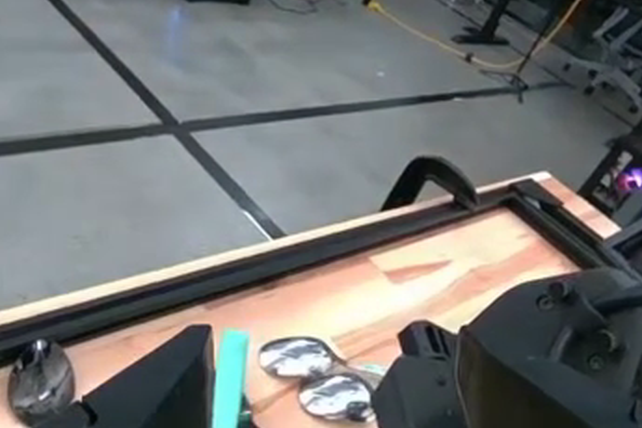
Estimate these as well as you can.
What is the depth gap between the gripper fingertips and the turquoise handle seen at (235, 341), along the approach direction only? 27.9 centimetres.
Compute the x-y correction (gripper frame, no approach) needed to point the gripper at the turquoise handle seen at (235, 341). Left: 4.4 centimetres, then down: 15.1 centimetres.
